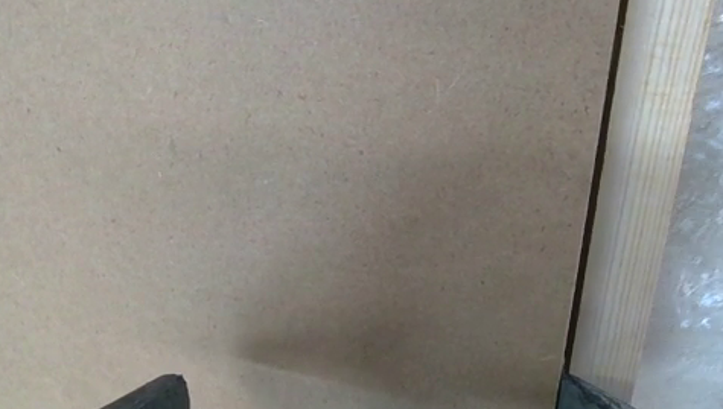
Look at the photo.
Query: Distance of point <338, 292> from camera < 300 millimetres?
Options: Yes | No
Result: Yes
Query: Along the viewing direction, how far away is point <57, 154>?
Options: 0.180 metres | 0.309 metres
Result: 0.180 metres
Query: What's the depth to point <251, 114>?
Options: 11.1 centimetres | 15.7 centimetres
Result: 15.7 centimetres
